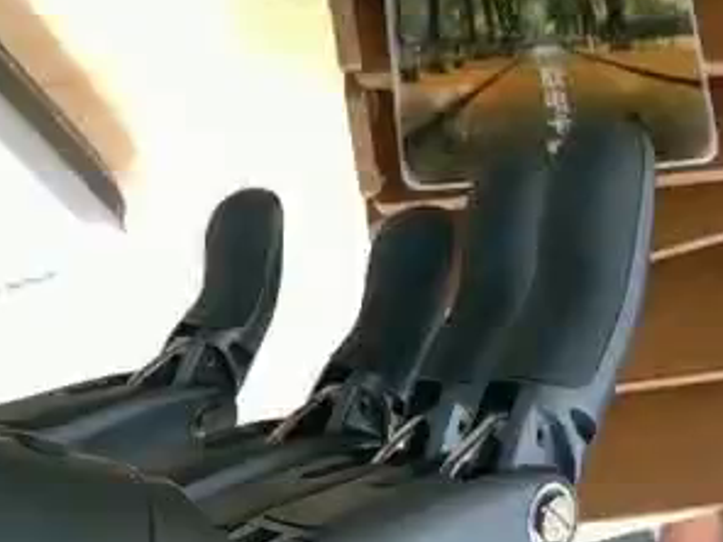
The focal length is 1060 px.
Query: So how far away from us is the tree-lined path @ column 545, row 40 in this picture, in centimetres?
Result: Looks like 18.2cm.
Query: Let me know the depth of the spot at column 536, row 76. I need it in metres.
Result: The camera is 0.181m from the spot at column 536, row 76.
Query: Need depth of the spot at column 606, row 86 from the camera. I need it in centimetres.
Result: It's about 18.1cm away.
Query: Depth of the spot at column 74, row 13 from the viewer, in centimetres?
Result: It's 28.4cm away.
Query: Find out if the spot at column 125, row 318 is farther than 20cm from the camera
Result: Yes
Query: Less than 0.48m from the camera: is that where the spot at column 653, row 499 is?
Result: Yes
